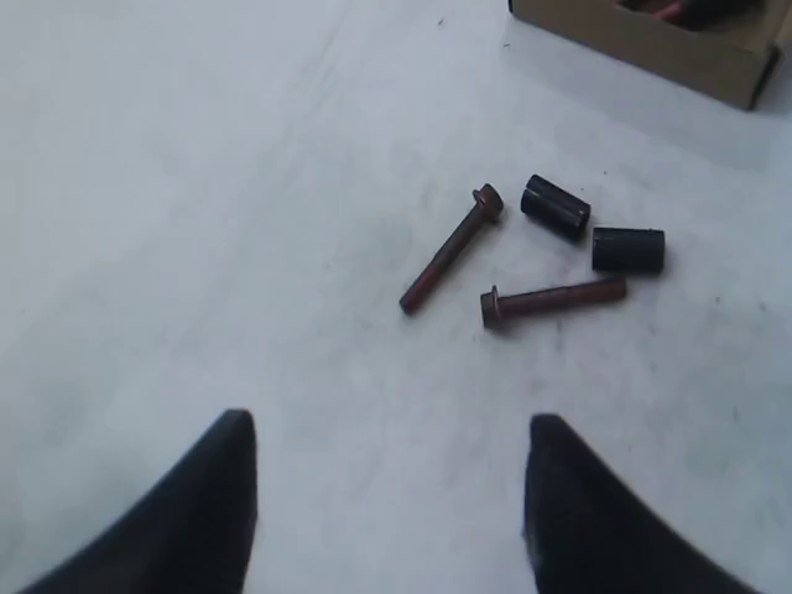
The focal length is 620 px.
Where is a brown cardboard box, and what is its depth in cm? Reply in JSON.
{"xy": [727, 61], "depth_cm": 29.8}
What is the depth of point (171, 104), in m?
0.423
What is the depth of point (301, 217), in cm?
36.4
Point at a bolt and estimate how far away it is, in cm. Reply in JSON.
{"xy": [488, 207], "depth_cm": 31.8}
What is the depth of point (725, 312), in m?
0.283
